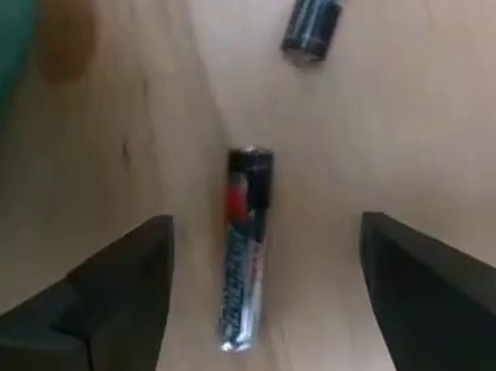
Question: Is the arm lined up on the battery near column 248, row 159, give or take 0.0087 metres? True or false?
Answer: False.

